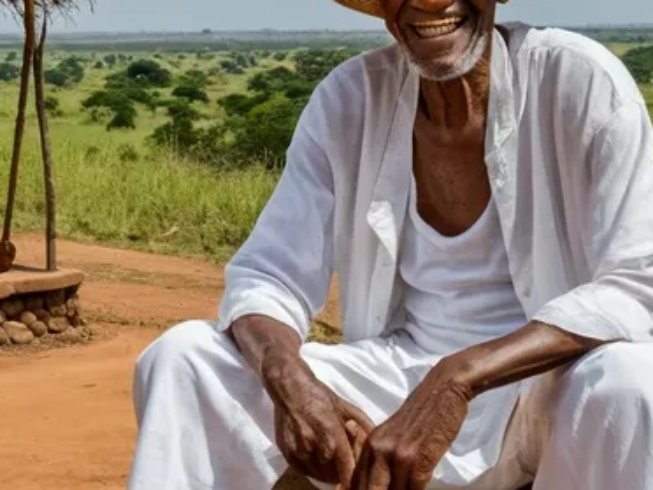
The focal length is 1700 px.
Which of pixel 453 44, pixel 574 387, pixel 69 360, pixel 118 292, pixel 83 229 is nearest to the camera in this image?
pixel 574 387

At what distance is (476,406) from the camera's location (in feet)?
9.81

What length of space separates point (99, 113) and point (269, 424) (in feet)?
105

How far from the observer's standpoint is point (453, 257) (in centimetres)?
327

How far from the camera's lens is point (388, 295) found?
330 centimetres

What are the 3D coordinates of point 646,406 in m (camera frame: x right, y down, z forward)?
(0.49, 0.25, 2.63)

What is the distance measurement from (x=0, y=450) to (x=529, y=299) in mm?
3915

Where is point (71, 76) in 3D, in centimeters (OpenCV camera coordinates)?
(-908, -600, 6027)

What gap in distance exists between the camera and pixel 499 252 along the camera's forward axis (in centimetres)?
323

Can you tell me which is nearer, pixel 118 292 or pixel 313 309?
pixel 313 309

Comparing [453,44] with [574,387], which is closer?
[574,387]

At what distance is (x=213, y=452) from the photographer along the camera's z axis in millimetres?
2897

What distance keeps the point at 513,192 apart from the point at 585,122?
19cm

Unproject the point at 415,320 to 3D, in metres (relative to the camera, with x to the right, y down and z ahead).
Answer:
(0.17, 0.15, 3.32)

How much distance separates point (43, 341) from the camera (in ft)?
32.0

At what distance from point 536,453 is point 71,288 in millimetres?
7556

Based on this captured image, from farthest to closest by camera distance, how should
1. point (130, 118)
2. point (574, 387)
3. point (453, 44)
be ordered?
point (130, 118) > point (453, 44) > point (574, 387)

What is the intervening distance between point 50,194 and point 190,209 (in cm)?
495

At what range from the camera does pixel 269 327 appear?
303cm

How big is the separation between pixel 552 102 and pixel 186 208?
12.4 meters

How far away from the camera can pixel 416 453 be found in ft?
8.92

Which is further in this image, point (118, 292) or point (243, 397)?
point (118, 292)

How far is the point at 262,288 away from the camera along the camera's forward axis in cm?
320
